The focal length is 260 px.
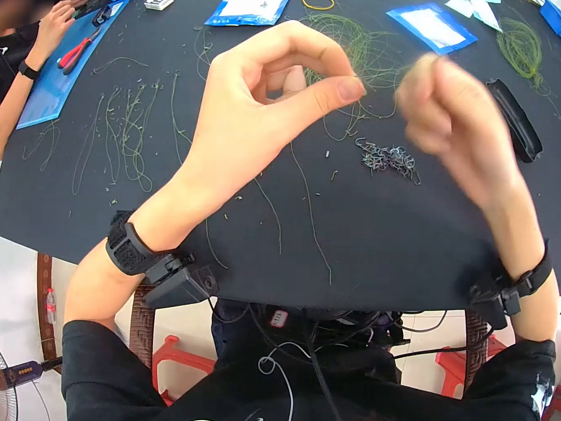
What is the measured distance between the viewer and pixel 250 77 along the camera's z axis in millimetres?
124

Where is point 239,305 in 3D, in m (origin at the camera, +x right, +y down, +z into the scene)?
(-0.073, 0.168, 0.427)

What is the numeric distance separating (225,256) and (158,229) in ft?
0.279

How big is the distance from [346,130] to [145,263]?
21.3 centimetres

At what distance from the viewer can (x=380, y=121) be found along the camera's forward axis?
0.773 feet

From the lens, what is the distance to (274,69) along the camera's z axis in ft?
0.446

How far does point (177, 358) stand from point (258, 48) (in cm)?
106.3

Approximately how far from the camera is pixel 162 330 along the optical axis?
0.977 meters

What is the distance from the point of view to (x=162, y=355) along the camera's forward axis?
824 millimetres

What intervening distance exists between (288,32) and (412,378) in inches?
49.15

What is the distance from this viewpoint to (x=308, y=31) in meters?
0.108

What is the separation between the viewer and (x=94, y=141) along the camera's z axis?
0.265m

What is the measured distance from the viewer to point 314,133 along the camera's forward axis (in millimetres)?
238

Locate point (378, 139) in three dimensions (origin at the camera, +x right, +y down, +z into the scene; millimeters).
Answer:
(96, -70, 231)

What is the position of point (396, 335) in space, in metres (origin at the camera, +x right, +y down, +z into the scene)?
(0.251, 0.267, 0.464)

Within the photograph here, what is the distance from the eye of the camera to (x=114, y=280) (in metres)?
0.172
